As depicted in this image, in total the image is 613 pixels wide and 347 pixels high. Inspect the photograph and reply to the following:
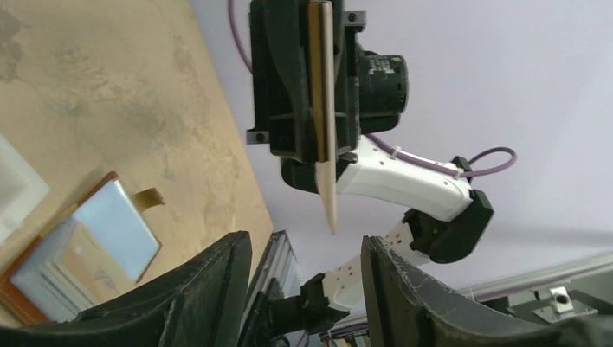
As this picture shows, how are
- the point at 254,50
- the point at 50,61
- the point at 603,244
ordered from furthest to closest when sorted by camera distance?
the point at 603,244 > the point at 50,61 > the point at 254,50

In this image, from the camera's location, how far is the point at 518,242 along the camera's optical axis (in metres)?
0.91

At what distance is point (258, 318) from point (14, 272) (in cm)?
43.1

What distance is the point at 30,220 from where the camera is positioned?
30.1 centimetres

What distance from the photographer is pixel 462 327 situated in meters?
0.06

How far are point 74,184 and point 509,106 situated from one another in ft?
2.73

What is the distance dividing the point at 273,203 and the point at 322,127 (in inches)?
30.70

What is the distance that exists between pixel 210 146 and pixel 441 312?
25.54 inches

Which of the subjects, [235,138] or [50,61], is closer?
[50,61]

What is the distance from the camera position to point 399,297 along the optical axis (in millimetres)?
85

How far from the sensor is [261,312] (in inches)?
25.92

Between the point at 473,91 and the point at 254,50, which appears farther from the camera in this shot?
the point at 473,91

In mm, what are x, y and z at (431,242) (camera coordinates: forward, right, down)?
(495, 170, 94)

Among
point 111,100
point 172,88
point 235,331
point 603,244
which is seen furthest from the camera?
point 603,244

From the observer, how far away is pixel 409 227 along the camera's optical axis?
533 millimetres

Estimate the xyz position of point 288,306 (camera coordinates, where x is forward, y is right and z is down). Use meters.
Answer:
(0.681, -0.032, 0.245)

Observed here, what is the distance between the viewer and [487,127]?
2.738ft

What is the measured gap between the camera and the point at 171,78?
0.61 metres

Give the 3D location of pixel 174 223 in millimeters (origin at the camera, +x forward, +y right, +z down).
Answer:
(497, -173, 66)

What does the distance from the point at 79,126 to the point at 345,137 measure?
28.8 cm

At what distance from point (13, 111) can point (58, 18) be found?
0.14m

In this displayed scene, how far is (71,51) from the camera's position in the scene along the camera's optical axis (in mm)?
402

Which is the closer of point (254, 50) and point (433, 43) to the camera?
point (254, 50)
